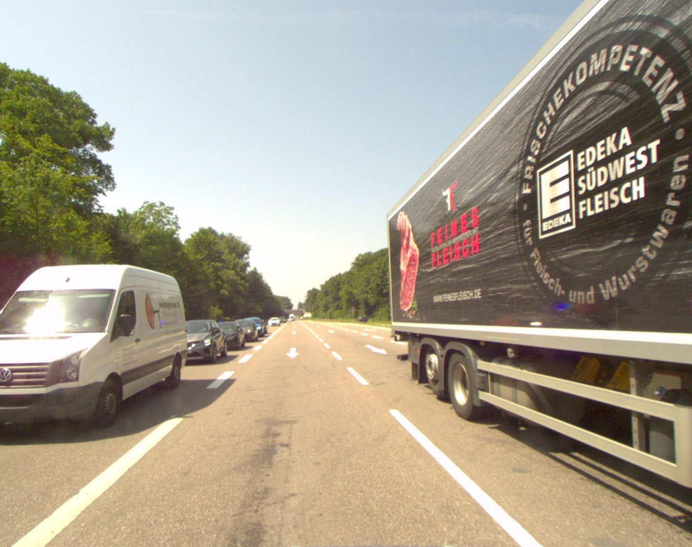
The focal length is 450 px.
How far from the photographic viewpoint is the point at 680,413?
3.50 meters

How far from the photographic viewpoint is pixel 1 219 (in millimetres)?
26688

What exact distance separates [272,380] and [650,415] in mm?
9185

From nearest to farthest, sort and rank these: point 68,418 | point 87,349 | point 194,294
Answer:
point 68,418 < point 87,349 < point 194,294

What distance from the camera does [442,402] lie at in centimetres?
710

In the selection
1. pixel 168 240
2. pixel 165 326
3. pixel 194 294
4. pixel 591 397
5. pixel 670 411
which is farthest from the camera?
pixel 194 294

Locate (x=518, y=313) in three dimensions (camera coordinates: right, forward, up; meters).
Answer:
(1.67, 4.65, -0.41)

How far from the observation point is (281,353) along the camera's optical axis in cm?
2002

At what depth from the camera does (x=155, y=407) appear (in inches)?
321

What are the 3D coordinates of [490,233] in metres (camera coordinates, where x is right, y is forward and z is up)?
(1.56, 5.30, 0.42)

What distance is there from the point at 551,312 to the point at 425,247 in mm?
3811

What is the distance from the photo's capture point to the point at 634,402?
12.9 ft

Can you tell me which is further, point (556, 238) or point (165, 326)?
point (165, 326)

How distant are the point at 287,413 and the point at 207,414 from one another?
142 centimetres

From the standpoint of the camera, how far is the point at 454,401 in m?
6.73

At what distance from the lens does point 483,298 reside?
5.49m

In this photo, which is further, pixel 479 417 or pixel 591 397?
pixel 479 417

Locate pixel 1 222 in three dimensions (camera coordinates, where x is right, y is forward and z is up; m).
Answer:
(-21.23, 26.26, 3.14)

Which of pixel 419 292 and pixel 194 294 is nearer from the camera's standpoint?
pixel 419 292

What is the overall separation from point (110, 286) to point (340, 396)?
4793 mm

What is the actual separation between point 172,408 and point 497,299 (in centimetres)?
628

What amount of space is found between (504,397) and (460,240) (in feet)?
6.66

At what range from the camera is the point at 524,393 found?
461 cm
